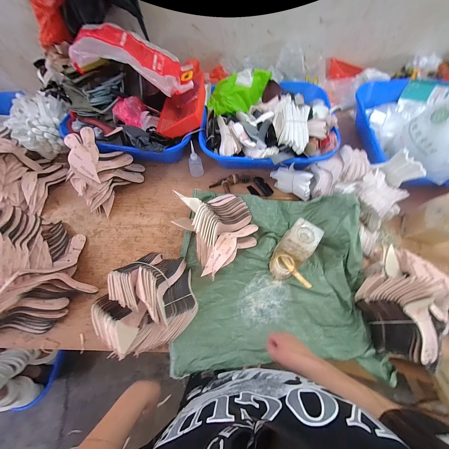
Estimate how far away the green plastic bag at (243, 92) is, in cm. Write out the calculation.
Opposite edges: (207, 104), (271, 79)
Real size ≈ 34.1 cm
Apparent size = √((271 − 207)² + (104 − 79)²) = 69 px
Focal length ≈ 190 px
Distance from the camera = focal length × real size ÷ apparent size = 190 × 34.1 ÷ 69 = 93.9 cm
